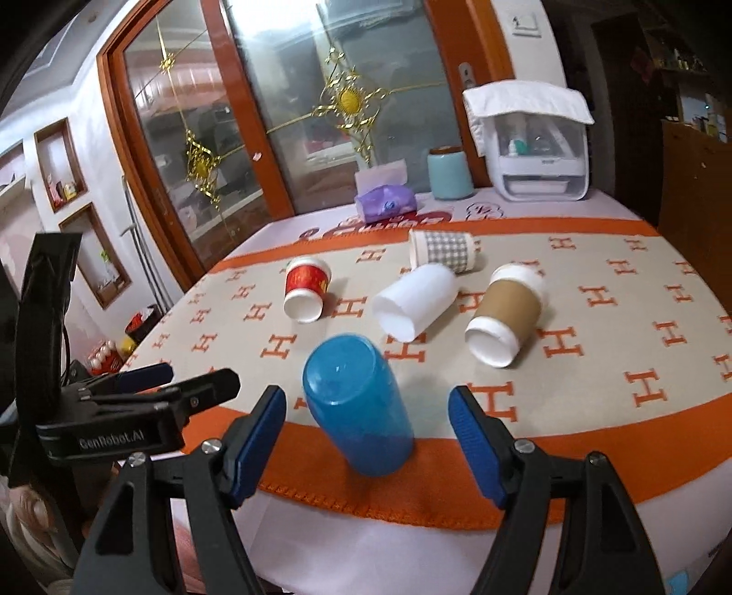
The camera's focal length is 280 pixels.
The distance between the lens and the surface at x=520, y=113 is 44.2 centimetres.
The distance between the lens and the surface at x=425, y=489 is 18.2 centimetres.
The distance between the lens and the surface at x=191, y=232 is 118.9 centimetres.
